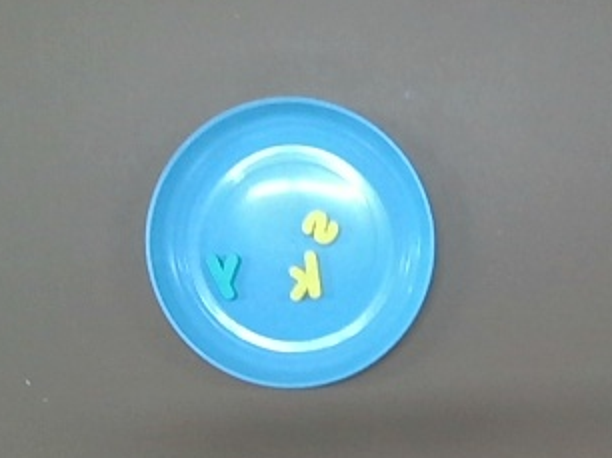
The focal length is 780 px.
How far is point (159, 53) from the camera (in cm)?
54.4
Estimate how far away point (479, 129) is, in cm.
54.7
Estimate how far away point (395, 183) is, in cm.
53.6
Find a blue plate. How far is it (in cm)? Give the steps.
Position in the image: (293, 243)
Edges: (290, 99), (290, 387)
Size in the image = 387 − 99 = 288 px
Physical size ≈ 19.8 cm
Depth = focal length × physical size / size in the image = 780 × 19.8 / 288 = 53.6 cm
